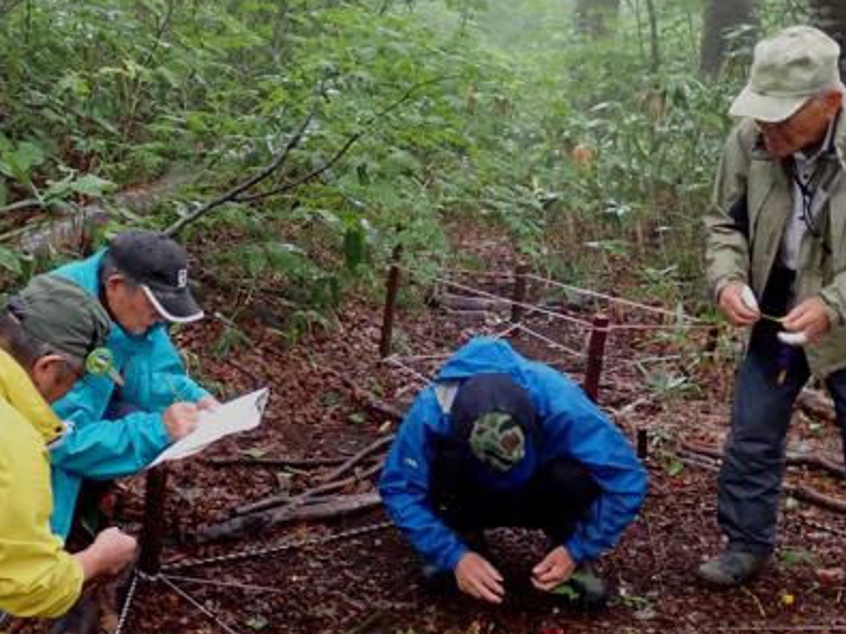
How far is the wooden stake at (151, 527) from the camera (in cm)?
347.1
